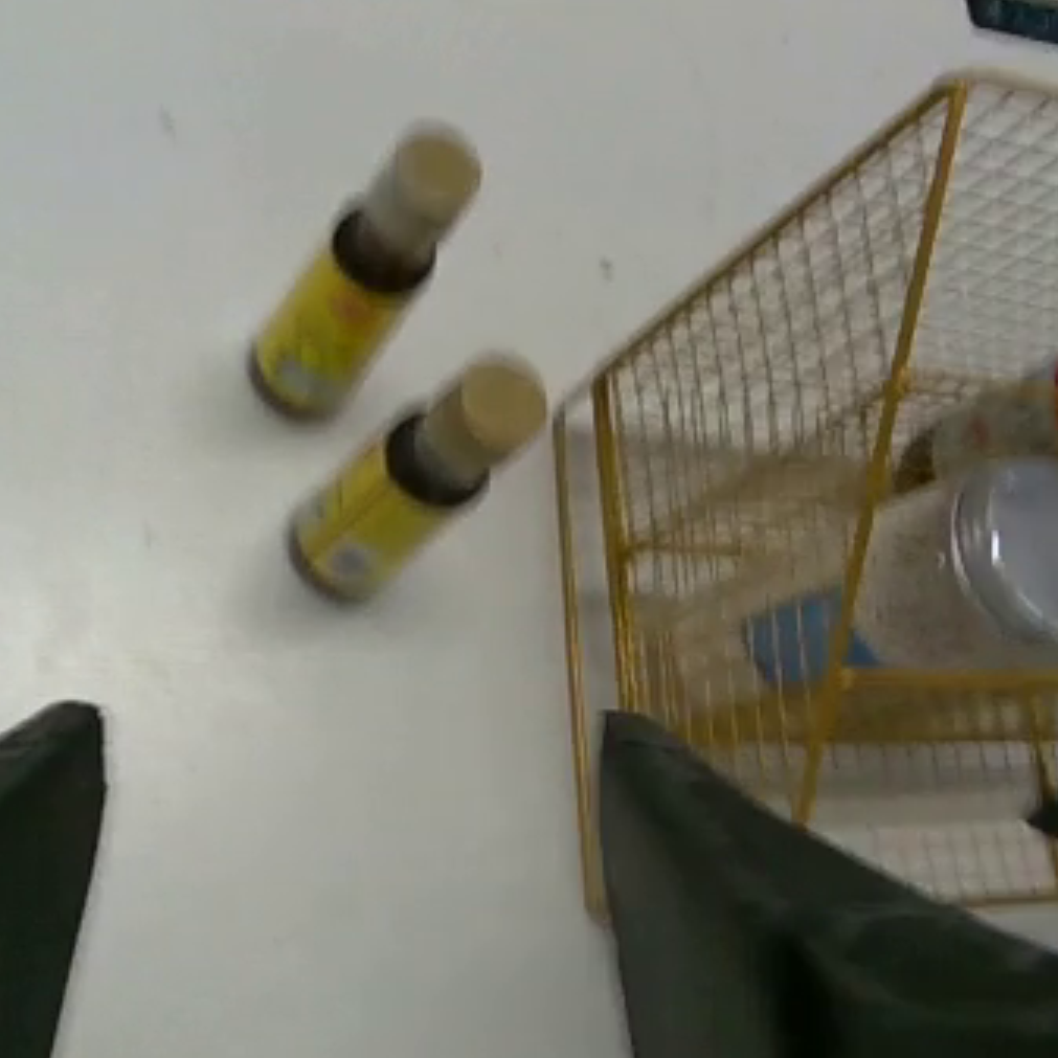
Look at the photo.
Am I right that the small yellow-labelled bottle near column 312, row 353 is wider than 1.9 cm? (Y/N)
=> Y.
